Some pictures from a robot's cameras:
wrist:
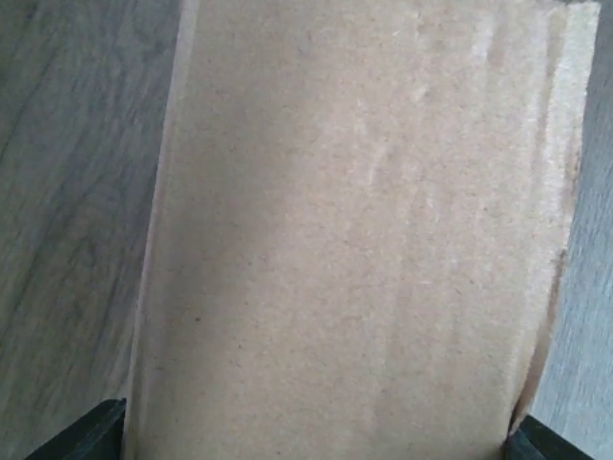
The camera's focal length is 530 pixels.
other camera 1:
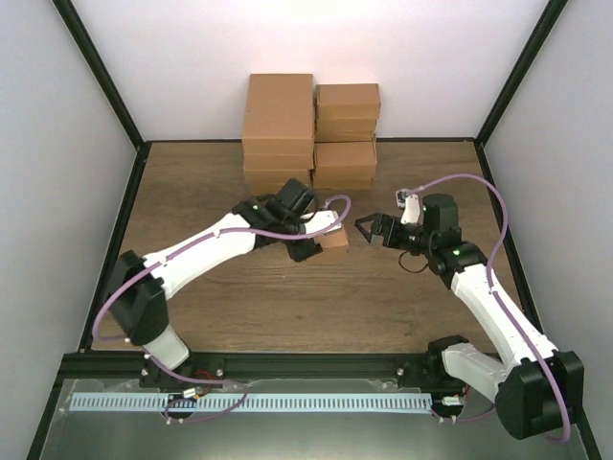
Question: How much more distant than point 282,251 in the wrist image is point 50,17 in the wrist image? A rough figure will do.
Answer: About 21 centimeters

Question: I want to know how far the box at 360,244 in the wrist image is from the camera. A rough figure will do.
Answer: About 8 centimeters

